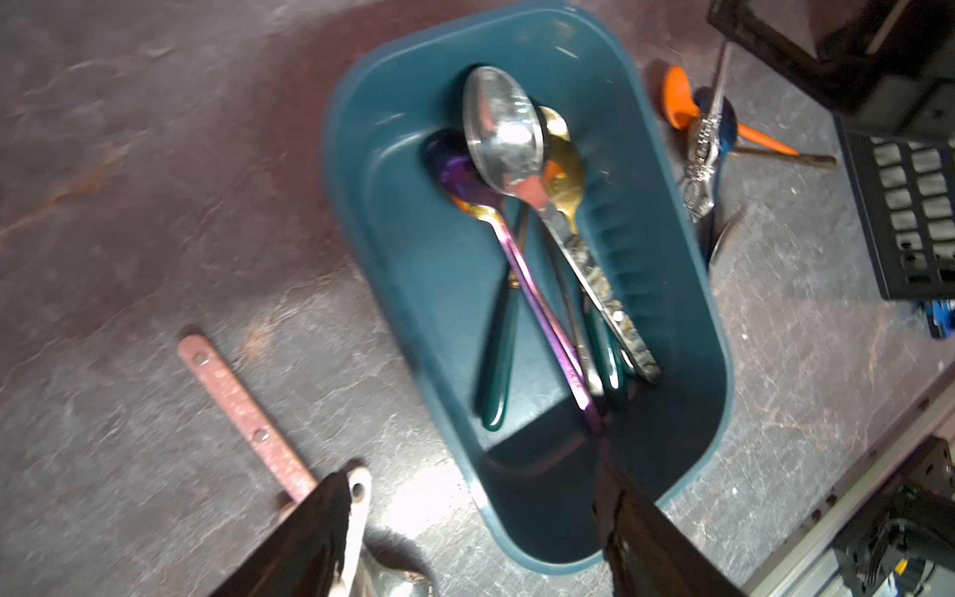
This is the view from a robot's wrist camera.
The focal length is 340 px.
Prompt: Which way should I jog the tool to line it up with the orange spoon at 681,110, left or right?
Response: Right

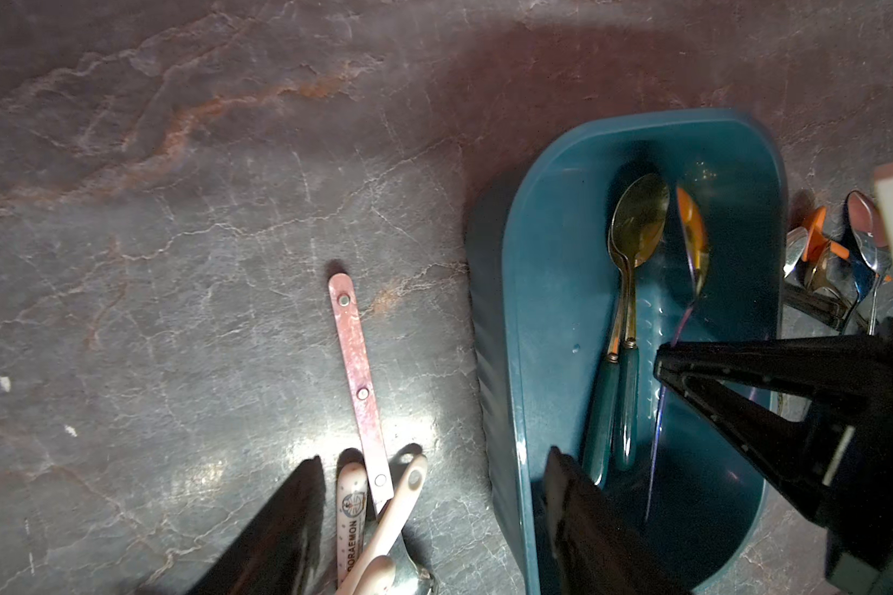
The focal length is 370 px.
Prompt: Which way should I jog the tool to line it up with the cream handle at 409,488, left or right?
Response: Left

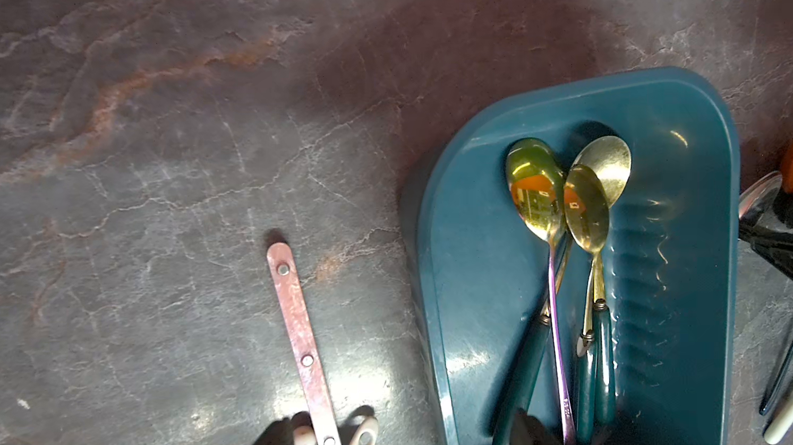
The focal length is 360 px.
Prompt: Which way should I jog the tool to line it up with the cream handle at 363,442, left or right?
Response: Left

